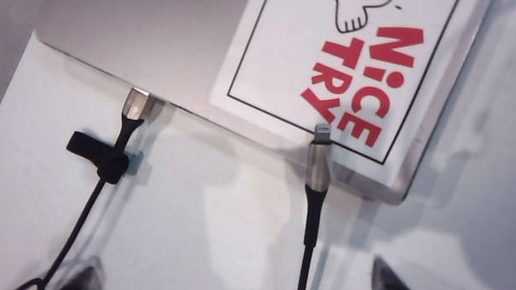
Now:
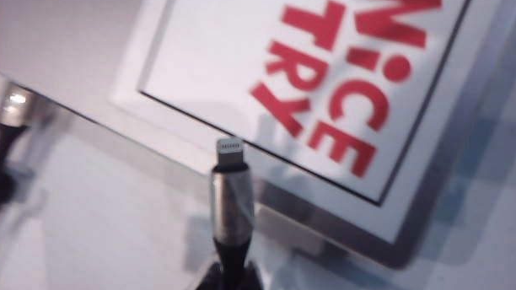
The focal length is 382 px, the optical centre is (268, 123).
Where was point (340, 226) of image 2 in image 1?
[358, 179]
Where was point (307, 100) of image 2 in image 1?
[338, 100]
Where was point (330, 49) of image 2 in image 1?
[353, 68]
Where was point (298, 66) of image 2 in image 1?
[333, 78]
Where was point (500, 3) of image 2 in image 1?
[458, 41]
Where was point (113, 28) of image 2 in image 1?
[211, 54]
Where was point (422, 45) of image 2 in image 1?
[411, 66]
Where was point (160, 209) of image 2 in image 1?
[234, 177]
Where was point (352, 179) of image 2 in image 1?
[365, 148]
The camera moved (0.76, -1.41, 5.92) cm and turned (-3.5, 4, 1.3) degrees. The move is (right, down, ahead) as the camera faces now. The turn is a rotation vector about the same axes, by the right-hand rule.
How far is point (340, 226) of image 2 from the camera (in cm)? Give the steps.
Same point in image 1: (358, 179)
Lens distortion: small
Corrected for the turn = (358, 179) rotated by (3.5, -4, -1.3) degrees = (331, 153)
Disparity in y = 153 - 226 = -73 px
Pixels from centre = 153 - 123 = 30 px
Depth = (focal length * move down - pixels from centre * move ahead) / disparity = (382 * (-1.41) - 30 * 5.92) / (-73) = (-538.62 - 177.6) / (-73) = -716.22 / (-73) = 9.8 cm
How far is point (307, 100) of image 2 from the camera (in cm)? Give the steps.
Same point in image 1: (338, 100)
Lens distortion: small
Corrected for the turn = (338, 100) rotated by (3.5, -4, -1.3) degrees = (310, 76)
Disparity in y = 76 - 100 = -24 px
Pixels from centre = 76 - 123 = -47 px
Depth = (focal length * move down - pixels from centre * move ahead) / disparity = (382 * (-1.41) - (-47) * 5.92) / (-24) = (-538.62 - (-278.24)) / (-24) = -260.38 / (-24) = 10.8 cm
